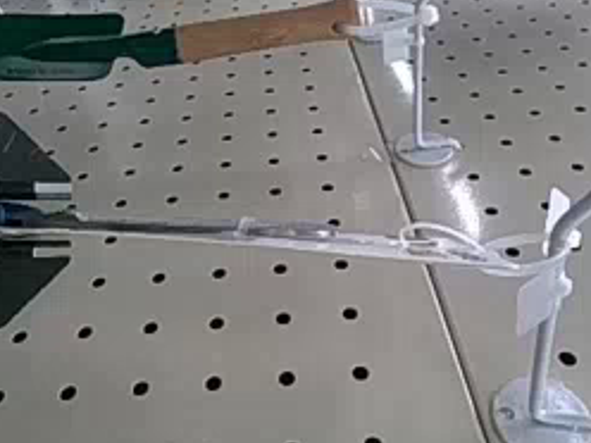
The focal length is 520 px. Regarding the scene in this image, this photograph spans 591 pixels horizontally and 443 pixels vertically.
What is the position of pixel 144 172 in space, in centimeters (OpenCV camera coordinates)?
(-9.1, -2.9, 30.8)

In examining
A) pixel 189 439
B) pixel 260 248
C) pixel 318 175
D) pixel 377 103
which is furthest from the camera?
pixel 377 103

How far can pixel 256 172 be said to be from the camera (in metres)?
0.303

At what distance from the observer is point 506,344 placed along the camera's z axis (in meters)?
0.211

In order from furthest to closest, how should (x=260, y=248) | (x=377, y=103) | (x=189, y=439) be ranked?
1. (x=377, y=103)
2. (x=260, y=248)
3. (x=189, y=439)

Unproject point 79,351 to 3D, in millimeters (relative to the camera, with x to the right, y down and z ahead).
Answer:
(-92, 55, 217)

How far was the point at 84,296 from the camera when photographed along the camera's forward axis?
239 millimetres

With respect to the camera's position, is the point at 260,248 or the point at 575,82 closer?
the point at 260,248

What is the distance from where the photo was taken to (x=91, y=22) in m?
0.264

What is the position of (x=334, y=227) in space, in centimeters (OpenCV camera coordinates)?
(1.9, 0.3, 26.2)

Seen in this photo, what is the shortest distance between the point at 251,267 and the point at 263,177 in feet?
0.232

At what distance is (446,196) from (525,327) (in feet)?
0.476

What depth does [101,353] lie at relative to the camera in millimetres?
216

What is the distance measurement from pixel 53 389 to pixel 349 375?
4.65 inches

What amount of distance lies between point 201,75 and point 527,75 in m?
0.241

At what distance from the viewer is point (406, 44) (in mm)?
263

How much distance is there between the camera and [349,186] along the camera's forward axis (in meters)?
0.290

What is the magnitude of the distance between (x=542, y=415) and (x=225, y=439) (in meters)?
0.111

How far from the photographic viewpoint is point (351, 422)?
190mm

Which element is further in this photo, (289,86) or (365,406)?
(289,86)

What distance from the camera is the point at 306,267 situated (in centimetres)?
24.6

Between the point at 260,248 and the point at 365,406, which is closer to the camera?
the point at 365,406

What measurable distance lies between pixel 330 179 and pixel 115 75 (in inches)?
8.71
